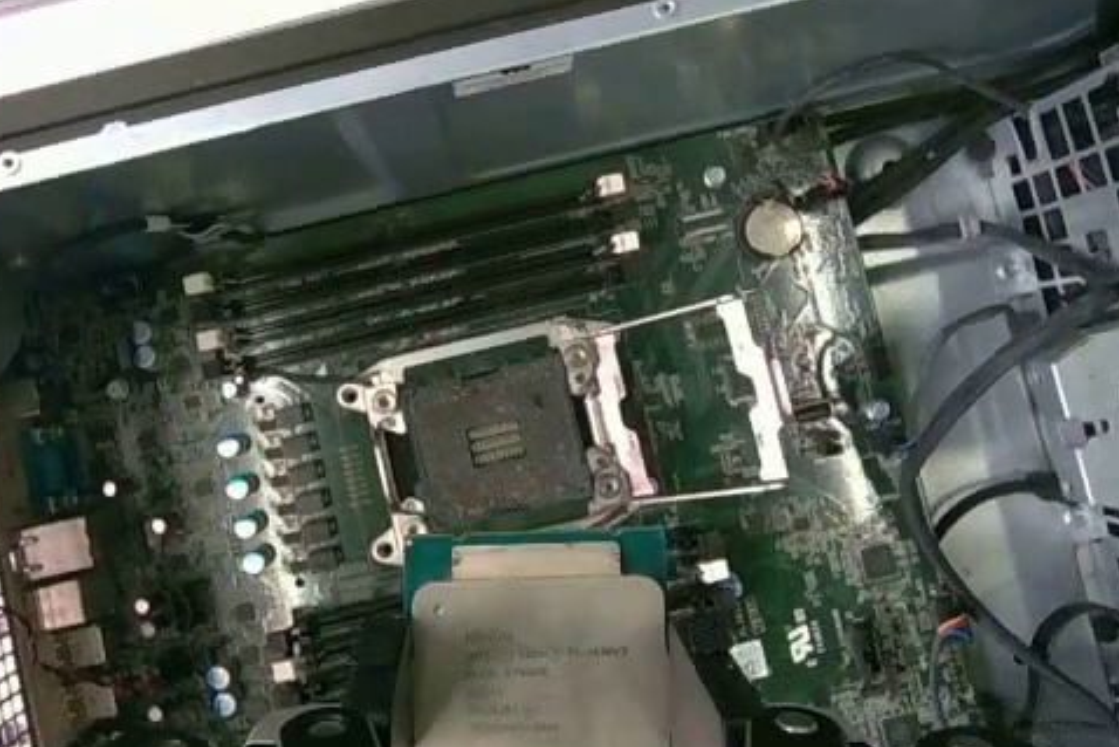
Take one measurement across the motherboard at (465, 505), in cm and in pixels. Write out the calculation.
Physical size ≈ 29.9 cm
Edges: (32, 583), (898, 428)
Size in the image = √((898 - 32)² + (583 - 428)²) = 880 px
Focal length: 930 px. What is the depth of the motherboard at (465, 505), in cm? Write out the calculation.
Distance from the camera = focal length · physical size / size in the image = 930 · 29.9 / 880 = 31.6 cm
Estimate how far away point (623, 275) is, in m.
0.328
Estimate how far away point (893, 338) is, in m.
0.344
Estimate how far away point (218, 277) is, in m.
0.328
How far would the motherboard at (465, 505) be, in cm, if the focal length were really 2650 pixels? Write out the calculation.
Distance from the camera = focal length · physical size / size in the image = 2650 · 29.9 / 880 = 90.0 cm
